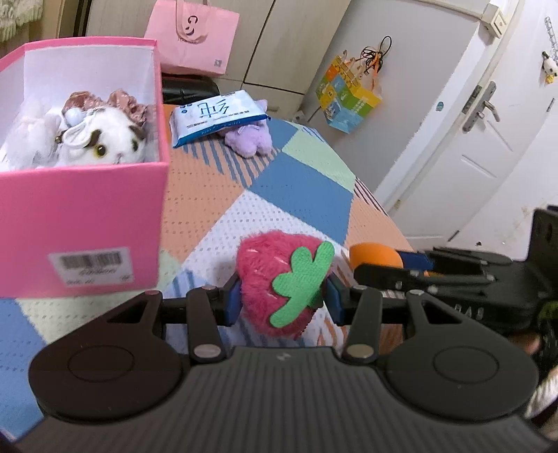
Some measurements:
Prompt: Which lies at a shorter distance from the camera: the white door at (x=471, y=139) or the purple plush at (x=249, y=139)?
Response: purple plush

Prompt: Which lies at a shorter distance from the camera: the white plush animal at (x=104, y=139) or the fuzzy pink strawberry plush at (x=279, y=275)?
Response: fuzzy pink strawberry plush

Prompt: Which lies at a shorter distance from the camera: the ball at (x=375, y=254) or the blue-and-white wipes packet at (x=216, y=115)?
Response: ball

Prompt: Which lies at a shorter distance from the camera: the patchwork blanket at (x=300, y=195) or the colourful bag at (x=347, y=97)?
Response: patchwork blanket

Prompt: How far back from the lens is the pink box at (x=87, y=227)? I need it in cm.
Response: 9.7

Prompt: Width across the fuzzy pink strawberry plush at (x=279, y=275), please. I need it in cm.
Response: 4.2

